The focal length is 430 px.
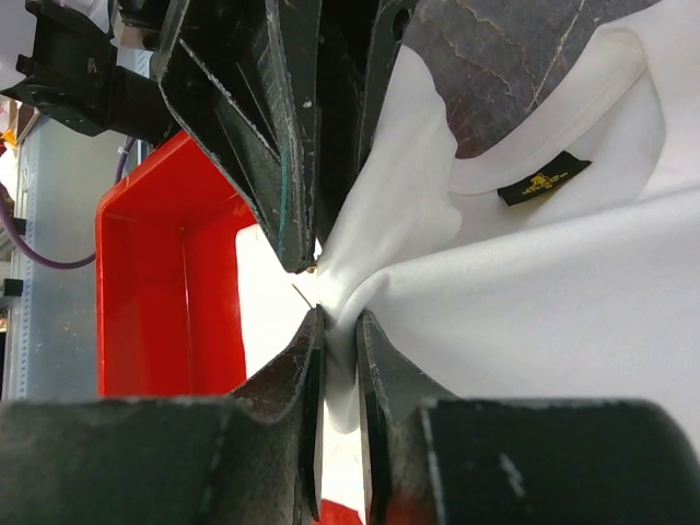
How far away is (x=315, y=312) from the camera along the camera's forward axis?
14.3 centimetres

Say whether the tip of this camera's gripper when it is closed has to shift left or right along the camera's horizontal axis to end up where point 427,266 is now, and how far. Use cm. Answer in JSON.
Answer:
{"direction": "right", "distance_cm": 3.0}

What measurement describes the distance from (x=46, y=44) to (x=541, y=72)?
364mm

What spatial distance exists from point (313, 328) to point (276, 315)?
8.08 inches

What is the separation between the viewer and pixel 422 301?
15.5 centimetres

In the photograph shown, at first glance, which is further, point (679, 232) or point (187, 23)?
point (679, 232)

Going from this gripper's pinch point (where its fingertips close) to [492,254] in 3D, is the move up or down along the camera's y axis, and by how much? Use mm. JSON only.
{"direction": "up", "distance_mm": 24}

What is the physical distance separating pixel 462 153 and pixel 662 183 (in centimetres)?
10.2

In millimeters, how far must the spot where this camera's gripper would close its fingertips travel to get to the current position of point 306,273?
159

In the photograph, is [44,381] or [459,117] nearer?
[459,117]

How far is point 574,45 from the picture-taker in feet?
0.729

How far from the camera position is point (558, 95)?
0.221m

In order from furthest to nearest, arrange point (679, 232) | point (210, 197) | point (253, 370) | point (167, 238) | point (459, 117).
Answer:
point (167, 238)
point (210, 197)
point (253, 370)
point (459, 117)
point (679, 232)

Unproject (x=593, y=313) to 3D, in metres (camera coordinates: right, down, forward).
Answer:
(0.106, 0.021, 0.184)

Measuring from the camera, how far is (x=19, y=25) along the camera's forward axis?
0.317m

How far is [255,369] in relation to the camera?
1.086 feet

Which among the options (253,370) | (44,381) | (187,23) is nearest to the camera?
(187,23)

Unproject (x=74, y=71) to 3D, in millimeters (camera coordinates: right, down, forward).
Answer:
(-226, -159, 350)

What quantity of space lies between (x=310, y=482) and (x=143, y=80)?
0.443 metres

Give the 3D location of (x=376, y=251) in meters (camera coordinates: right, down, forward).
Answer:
(0.010, -0.004, 0.149)

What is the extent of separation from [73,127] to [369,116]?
1.207ft

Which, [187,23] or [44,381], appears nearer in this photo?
[187,23]

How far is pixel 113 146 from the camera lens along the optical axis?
1.816 feet

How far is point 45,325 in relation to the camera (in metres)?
0.626

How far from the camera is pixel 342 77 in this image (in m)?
0.136

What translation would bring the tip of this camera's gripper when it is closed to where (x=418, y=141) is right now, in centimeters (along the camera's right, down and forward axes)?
(2.9, -6.7, 1.4)

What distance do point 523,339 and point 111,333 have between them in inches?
12.58
